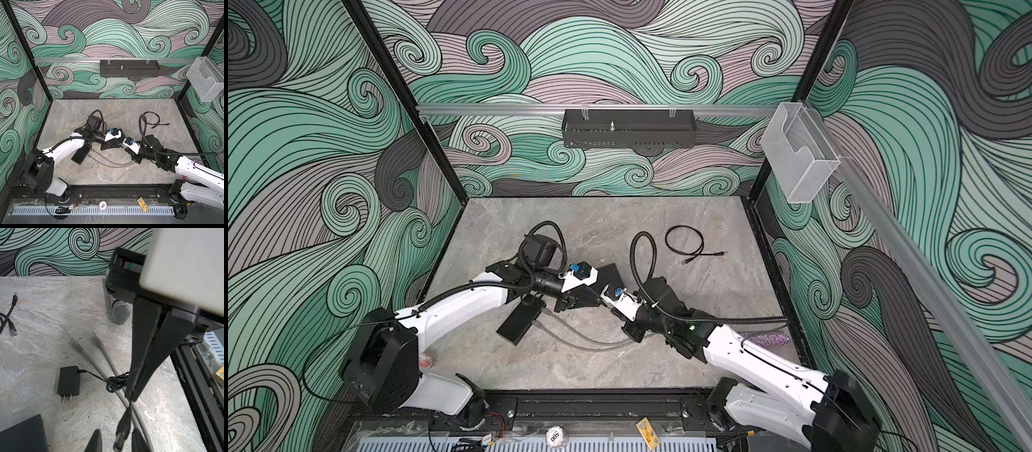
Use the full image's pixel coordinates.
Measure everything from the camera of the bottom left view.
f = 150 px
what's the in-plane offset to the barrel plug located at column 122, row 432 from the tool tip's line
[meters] 0.004 right and 0.008 up
